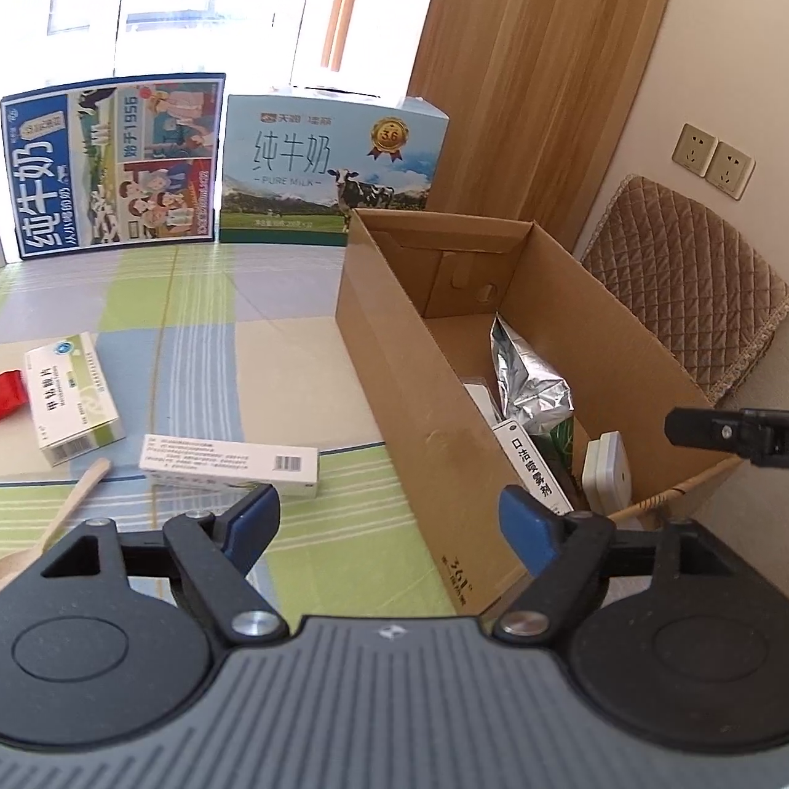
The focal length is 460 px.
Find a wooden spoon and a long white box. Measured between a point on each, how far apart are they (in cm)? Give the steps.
Wooden spoon: at (79, 496), depth ≈ 26.9 cm
Long white box: at (230, 459), depth ≈ 29.2 cm
Offset across the image ≈ 12.1 cm
Depth offset = 29.2 - 26.9 = 2.3 cm
Total distance = sqrt(offset across the image^2 + depth offset^2) = sqrt(12.1^2 + 2.3^2) = 12.3 cm
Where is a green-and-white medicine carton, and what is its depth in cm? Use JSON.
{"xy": [535, 470], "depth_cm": 32.1}
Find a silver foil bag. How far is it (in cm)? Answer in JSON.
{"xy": [529, 382], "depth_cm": 40.3}
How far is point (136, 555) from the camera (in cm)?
8.3
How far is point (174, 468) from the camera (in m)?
0.278
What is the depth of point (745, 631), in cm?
4.6
